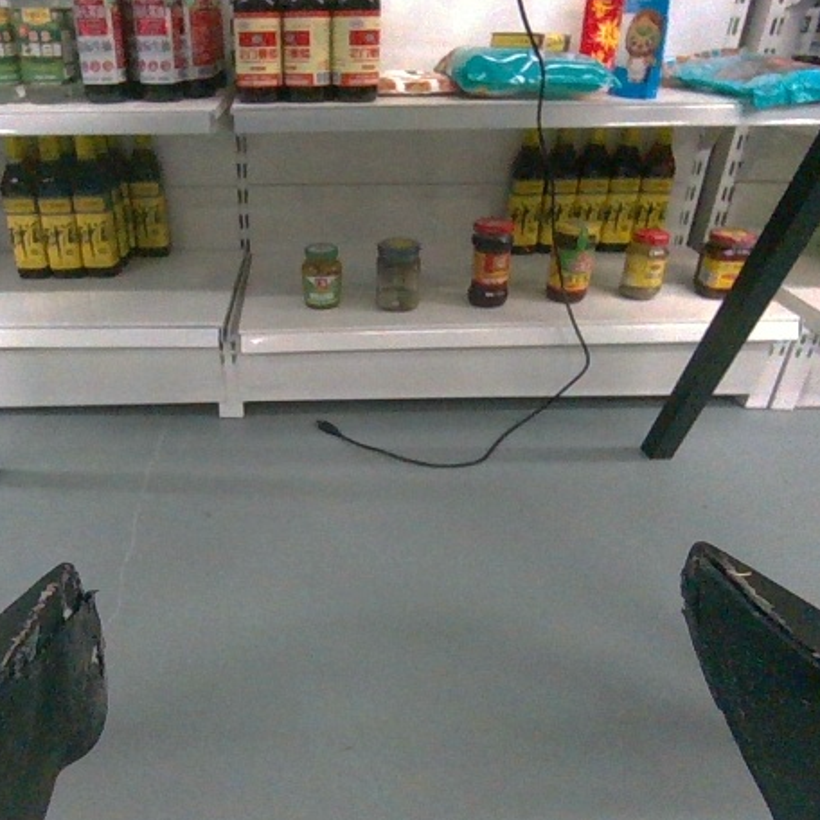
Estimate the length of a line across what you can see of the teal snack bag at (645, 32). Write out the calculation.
Actual size ≈ 6.3 cm
Edge pixels: (622, 29), (666, 36)
Size in pixels = sqrt((666 - 622)^2 + (36 - 29)^2) = 45 px
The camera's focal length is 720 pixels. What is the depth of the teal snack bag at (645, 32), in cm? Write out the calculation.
Depth = focal length * actual size / size in pixels = 720 * 6.3 / 45 = 100.8 cm
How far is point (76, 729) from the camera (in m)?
0.108
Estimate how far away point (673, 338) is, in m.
1.154
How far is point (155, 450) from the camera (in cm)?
116.3
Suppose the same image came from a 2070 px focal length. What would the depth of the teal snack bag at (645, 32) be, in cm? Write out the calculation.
Depth = focal length * actual size / size in pixels = 2070 * 6.3 / 45 = 289.8 cm
